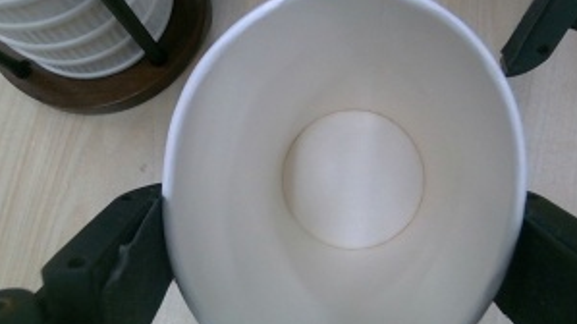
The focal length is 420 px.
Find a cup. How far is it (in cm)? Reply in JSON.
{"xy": [348, 182], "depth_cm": 12.9}
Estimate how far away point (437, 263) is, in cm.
9.4
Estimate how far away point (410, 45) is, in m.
0.088
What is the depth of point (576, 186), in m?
0.193
